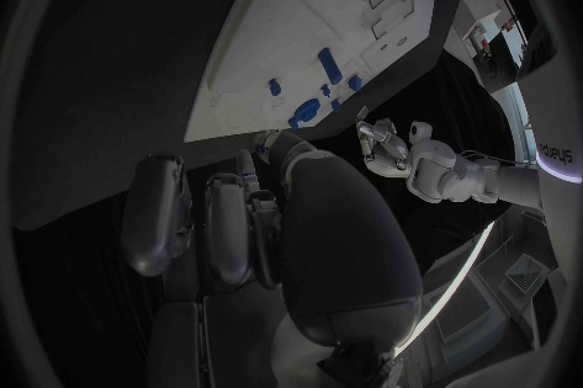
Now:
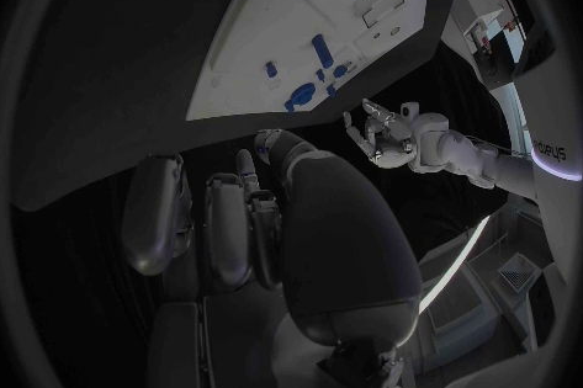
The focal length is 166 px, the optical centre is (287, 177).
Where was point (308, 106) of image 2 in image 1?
[312, 122]
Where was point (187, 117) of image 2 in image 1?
[186, 139]
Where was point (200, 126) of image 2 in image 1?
[199, 147]
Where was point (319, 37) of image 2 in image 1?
[326, 51]
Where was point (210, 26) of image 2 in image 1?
[206, 40]
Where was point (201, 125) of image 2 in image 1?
[200, 145]
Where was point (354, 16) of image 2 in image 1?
[362, 27]
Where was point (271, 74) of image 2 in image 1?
[275, 92]
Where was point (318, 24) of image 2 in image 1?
[325, 36]
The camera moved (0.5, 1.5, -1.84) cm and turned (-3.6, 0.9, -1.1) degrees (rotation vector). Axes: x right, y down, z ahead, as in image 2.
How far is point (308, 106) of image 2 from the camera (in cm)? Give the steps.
In image 1: (312, 122)
Lens distortion: too large to triangulate
Depth by eye ≈ 49.9 cm
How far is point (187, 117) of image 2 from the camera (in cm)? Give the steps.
In image 1: (186, 139)
Lens distortion: too large to triangulate
Depth by eye ≈ 25.9 cm
